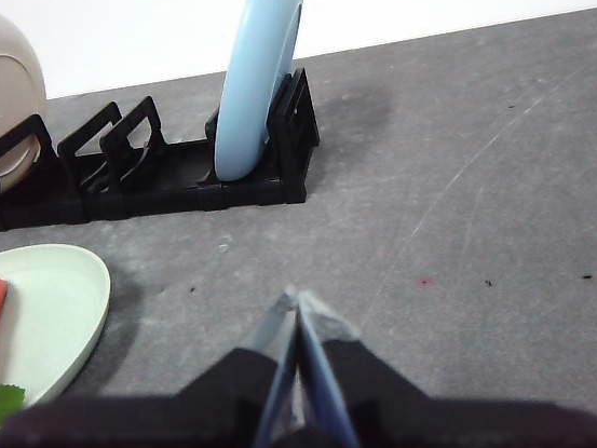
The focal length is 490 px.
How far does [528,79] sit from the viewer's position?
0.506 meters

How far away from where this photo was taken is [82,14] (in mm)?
764

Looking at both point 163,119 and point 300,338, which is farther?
point 163,119

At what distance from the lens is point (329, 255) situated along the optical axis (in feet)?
1.127

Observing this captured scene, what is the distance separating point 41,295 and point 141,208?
0.360 feet

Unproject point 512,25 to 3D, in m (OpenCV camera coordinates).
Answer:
(0.292, -0.272, 0.660)

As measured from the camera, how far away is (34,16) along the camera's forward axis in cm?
77.8

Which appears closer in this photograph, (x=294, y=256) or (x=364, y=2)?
(x=294, y=256)

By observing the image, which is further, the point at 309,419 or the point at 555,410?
the point at 309,419

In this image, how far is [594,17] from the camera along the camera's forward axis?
615 millimetres

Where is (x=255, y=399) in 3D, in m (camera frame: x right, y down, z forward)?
(-0.007, 0.027, 0.077)

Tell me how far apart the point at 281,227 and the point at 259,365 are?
0.970 ft

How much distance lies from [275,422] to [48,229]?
43.9cm

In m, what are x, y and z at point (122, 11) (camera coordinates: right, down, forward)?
(-0.273, -0.331, 0.751)

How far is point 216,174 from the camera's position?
15.73 inches

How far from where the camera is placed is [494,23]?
67.6cm

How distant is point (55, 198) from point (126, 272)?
147 mm

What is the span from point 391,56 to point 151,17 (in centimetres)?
37.7

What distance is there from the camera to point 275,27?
0.326 meters

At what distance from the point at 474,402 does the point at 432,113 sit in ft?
1.530

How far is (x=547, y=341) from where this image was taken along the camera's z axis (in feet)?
0.819

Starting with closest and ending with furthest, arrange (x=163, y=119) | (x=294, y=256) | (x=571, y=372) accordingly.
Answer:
(x=571, y=372)
(x=294, y=256)
(x=163, y=119)

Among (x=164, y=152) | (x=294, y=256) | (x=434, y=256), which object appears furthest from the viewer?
(x=164, y=152)
